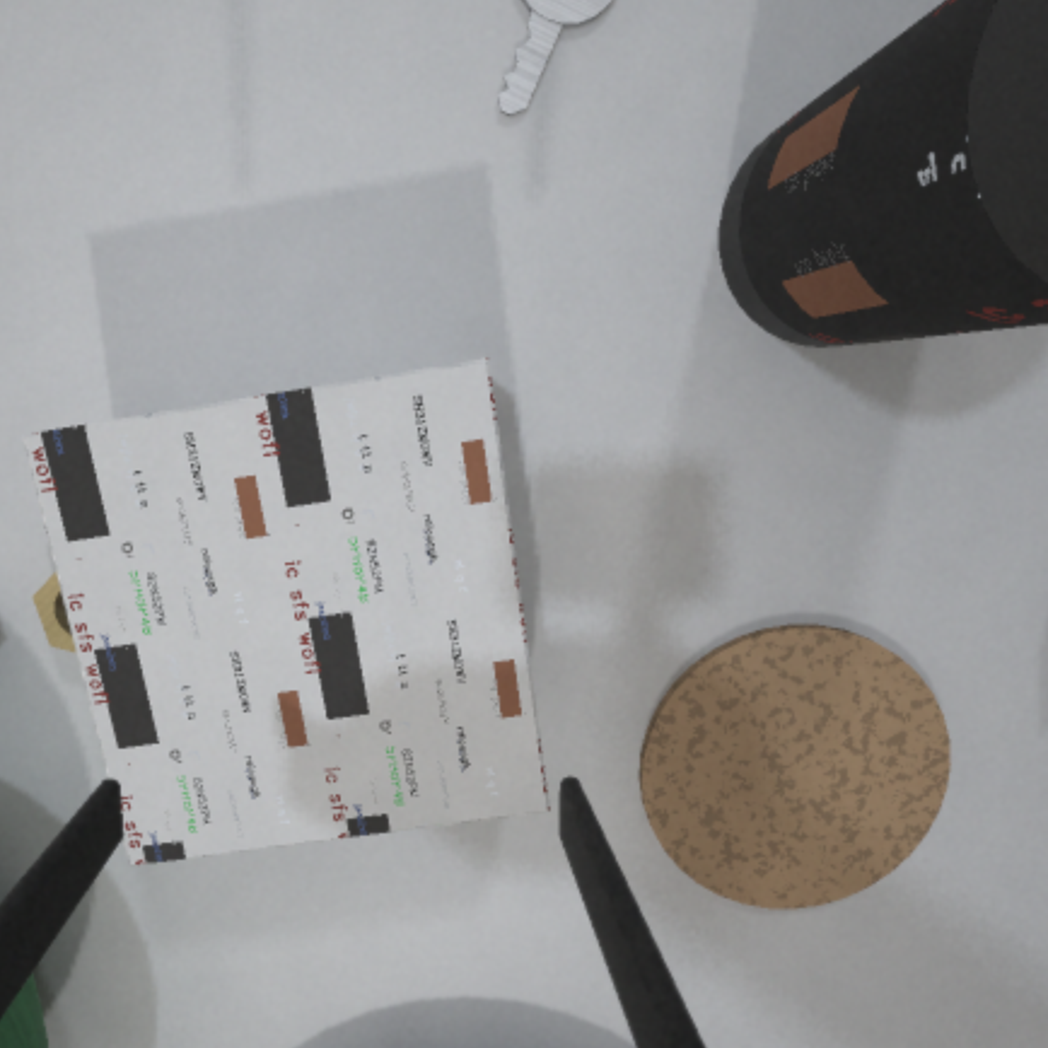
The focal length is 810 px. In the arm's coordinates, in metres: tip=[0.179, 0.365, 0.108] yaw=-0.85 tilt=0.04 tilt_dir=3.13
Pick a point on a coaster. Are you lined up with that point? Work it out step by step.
Coaster: at (795, 766)
Spot straight below the gripper: (372, 663)
Gap right in the image ≈ 0.121 m
Gap up in the image ≈ -0.048 m
Image right, in the arm's axes = (cos(yaw), sin(yaw)) = (cos(-0.85), sin(-0.85)) = (0.660, -0.751)
Image up, in the arm's axes = (-sin(yaw), cos(yaw)) = (0.751, 0.660)
Move = gap right * image right + gap up * image up = 0.121 * (0.660, -0.751) + (-0.048) * (0.751, 0.660) = (0.044, -0.123) m
Goal = tip + move = (0.179, 0.365) + (0.044, -0.123) = (0.223, 0.242) m
Distance to move = sqrt(0.044^2 + (-0.123)^2) = 0.131 m
Lined up (within 0.02 m)? 0.131 >= 0.02, so no
